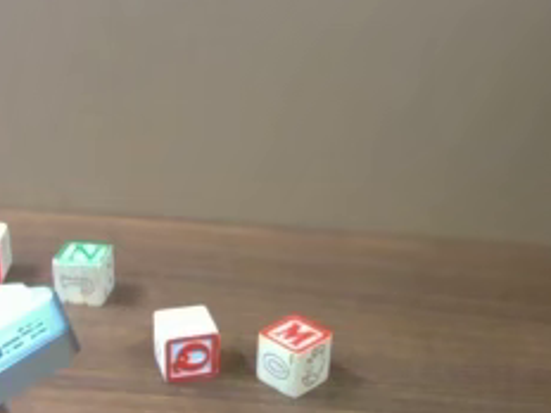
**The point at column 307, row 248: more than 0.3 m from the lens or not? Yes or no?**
yes

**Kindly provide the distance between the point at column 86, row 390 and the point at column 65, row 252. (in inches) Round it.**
4 in or so.

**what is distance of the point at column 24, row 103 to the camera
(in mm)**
612 mm from the camera.

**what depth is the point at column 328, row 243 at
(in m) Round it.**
The depth is 0.61 m.

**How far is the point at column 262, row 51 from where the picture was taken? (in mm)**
Approximately 586 mm.

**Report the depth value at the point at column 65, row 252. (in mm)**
Around 508 mm.

